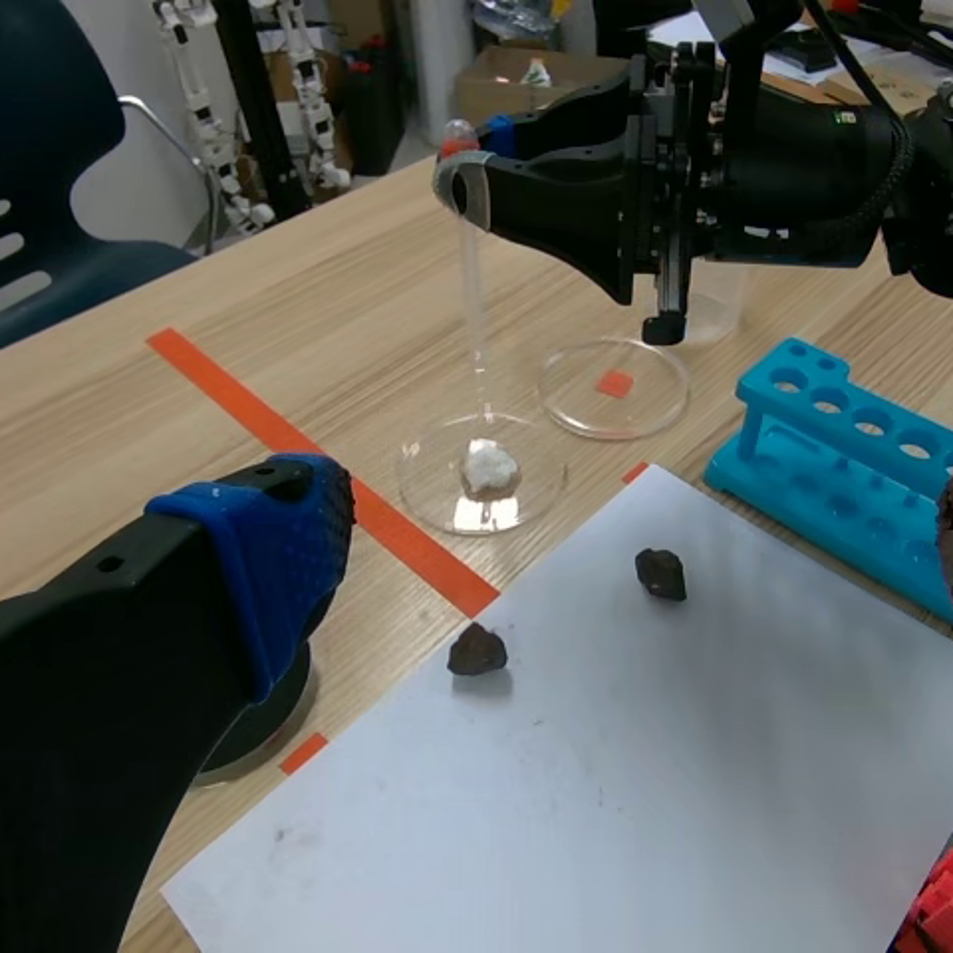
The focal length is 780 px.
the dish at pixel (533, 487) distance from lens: 425 millimetres
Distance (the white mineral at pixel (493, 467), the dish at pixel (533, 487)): 24 millimetres
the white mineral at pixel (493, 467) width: 31 millimetres
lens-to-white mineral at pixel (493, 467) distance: 422 millimetres
